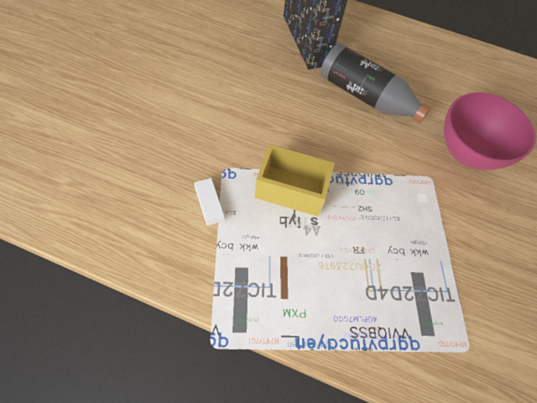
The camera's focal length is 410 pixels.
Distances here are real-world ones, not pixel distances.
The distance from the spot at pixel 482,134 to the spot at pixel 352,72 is 0.24 metres.
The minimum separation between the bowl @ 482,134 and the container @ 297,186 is 0.19 metres.
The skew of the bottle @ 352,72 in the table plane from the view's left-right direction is 38 degrees.
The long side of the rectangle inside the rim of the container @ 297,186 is 0.08 metres.
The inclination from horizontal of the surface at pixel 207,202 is 0 degrees.
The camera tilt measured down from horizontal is 61 degrees.
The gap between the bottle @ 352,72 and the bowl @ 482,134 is 0.03 metres.
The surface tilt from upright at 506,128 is 26 degrees.
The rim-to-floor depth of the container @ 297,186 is 0.04 metres.
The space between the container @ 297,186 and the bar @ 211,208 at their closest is 0.05 metres.
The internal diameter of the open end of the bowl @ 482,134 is 0.12 metres.
